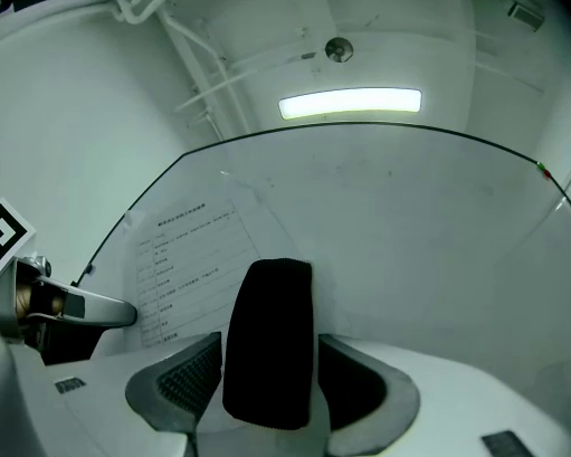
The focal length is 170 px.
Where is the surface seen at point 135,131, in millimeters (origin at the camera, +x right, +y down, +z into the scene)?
(-1423, -1019, 1175)

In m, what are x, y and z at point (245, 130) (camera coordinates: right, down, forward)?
(-0.495, -1.302, 2.031)

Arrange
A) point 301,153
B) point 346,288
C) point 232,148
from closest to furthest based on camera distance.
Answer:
1. point 346,288
2. point 301,153
3. point 232,148

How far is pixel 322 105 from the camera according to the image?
1.32 meters

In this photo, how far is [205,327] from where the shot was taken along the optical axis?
11.8 centimetres

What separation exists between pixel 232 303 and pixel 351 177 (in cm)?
21.9

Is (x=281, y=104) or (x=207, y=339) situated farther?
(x=281, y=104)

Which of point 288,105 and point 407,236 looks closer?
point 407,236

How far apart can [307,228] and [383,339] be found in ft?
0.40

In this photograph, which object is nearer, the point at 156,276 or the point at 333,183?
the point at 156,276

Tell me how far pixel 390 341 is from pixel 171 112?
243.7 centimetres

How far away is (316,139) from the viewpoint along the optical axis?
1.143ft

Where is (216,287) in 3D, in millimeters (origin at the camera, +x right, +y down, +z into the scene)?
(-65, 56, 144)

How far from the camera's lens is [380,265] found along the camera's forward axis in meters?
0.14

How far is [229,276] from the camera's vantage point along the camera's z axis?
0.495 ft

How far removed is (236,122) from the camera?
1.97 m

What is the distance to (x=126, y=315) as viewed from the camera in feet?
0.36

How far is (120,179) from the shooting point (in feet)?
3.61

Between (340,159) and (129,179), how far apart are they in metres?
1.83

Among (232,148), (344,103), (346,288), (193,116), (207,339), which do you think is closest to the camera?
(207,339)

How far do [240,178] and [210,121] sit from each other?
210.1cm

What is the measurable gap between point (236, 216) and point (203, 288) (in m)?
0.10

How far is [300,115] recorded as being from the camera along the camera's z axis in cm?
142.2
